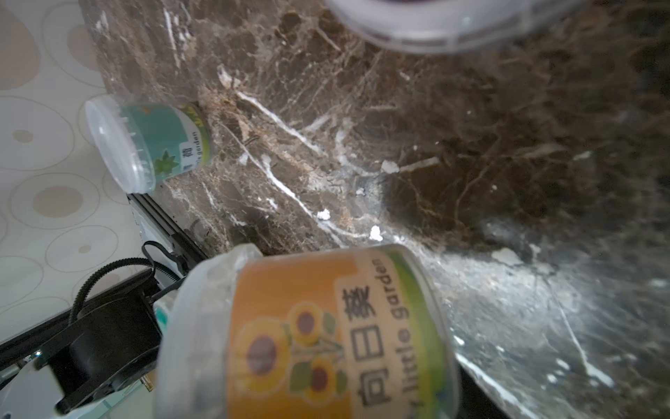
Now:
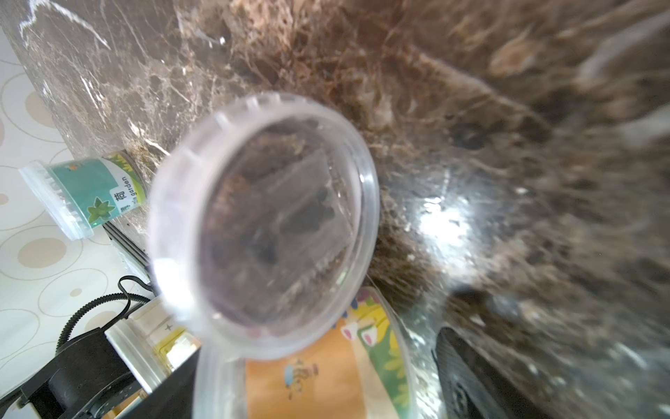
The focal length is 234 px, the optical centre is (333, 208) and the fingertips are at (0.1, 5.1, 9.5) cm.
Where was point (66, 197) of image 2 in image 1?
[138, 142]
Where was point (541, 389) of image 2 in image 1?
out of view
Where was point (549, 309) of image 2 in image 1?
out of view
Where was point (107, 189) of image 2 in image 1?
[177, 142]
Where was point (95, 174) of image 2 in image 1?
[167, 122]
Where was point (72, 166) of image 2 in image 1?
[144, 109]
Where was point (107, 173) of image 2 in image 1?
[179, 124]
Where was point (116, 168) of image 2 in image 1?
[188, 121]
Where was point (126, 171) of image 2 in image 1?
[197, 126]
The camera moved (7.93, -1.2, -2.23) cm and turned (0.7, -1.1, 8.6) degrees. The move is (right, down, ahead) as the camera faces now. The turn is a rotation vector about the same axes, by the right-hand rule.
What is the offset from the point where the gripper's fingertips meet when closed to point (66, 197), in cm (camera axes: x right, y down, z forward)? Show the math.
Match in image 1: (138, 142)
Lens distortion: small
Corrected for the turn = (138, 142) rotated by (-0.7, 1.1, -8.6) degrees = (139, 175)
Shift in x = 139 − 66 = 73 px
Pixels from centre = 139 − 333 = -194 px
Depth = (focal length × move right − pixels from centre × move ahead) / shift = (234 × 7.93 − (-194) × (-2.23)) / 73 = (1855.62 − 432.62) / 73 = 1423 / 73 = 19.5 cm
Right of the camera = (x − centre x) × depth / focal length = (66 − 333) × 19.5 / 234 = -22.2 cm
Down from the camera = (y − centre y) × depth / focal length = (197 − 208) × 19.5 / 234 = -0.9 cm
From the fingertips = (right, down, depth) − fingertips = (-22.2, -0.9, 19.5) − (0.1, 5.1, 9.5) = (-22.3, -6.0, 10.0) cm
Between the fingers? no
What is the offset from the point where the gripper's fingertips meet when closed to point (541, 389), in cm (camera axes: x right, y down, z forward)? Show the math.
Match in image 1: out of view, so can't triangulate
Depth ≈ 9.1 cm
Right of the camera ≈ 8.1 cm
Down from the camera ≈ 6.6 cm
From the fingertips = (right, down, depth) − fingertips = (8.1, 6.6, 9.1) − (0.1, 5.1, 9.5) = (8.0, 1.5, -0.4) cm
Between the fingers? no
